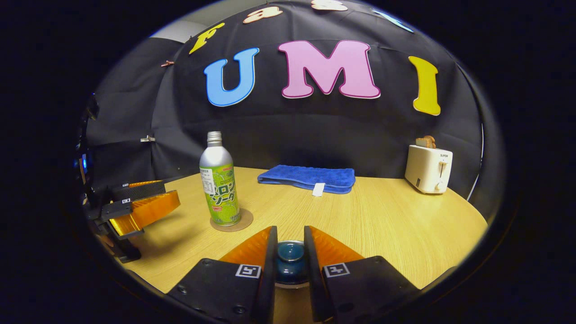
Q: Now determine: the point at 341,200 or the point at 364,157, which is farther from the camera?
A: The point at 364,157.
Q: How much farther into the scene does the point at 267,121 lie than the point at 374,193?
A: 176 mm.
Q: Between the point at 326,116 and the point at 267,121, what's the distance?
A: 249 mm.
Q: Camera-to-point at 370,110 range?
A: 446 mm.
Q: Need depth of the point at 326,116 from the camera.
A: 514 mm.
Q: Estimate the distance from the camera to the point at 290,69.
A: 453 mm.
